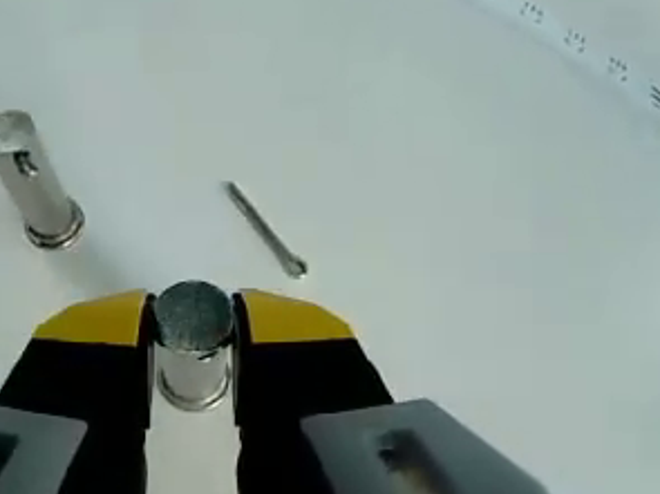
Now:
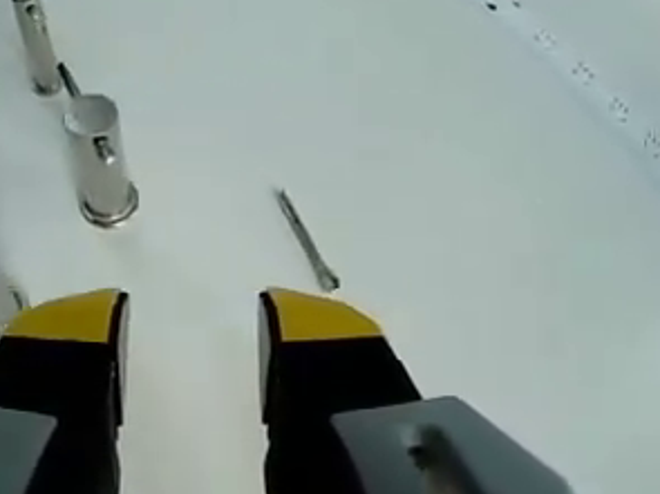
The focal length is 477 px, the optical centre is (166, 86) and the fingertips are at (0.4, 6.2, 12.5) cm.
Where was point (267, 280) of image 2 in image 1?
[230, 278]
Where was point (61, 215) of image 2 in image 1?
[7, 244]
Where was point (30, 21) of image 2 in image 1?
out of view
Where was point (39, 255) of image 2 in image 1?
out of view
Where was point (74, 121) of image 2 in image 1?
out of view
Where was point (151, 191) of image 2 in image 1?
[94, 205]
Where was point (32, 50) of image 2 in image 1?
out of view
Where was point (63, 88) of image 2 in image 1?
out of view
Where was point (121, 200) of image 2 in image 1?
[66, 218]
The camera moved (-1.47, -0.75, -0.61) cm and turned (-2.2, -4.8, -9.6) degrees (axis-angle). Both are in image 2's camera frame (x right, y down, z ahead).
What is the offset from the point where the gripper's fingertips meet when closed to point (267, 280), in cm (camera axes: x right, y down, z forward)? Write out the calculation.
Match in image 1: (230, 278)
Lens distortion: too large to triangulate
Estimated depth ≈ 18.3 cm
Right of the camera ≈ 4.2 cm
Down from the camera ≈ 8.1 cm
Offset = (right, down, depth) − fingertips = (4.2, 8.1, 18.3) − (0.4, 6.2, 12.5) = (3.8, 1.9, 5.8) cm
Would the fingertips close on that exact spot? no
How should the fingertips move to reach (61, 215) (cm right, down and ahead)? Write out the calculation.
Match in image 1: (7, 244)
Lens distortion: too large to triangulate
Estimated depth ≈ 20.6 cm
Right of the camera ≈ -4.8 cm
Down from the camera ≈ 5.9 cm
Offset = (right, down, depth) − fingertips = (-4.8, 5.9, 20.6) − (0.4, 6.2, 12.5) = (-5.2, -0.3, 8.1) cm
Would the fingertips close on that exact spot? no
